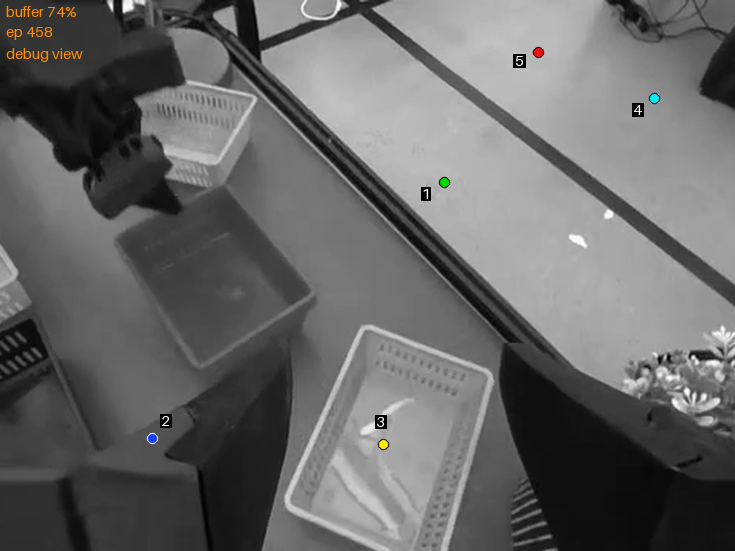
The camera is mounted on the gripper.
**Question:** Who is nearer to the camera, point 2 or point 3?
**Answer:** point 2

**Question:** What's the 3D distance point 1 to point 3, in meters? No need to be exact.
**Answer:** approx. 1.4 m

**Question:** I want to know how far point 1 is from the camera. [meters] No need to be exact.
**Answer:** approx. 1.7 m

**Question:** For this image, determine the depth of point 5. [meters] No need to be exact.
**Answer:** approx. 2.2 m

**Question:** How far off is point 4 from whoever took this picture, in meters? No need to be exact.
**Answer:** approx. 2.0 m

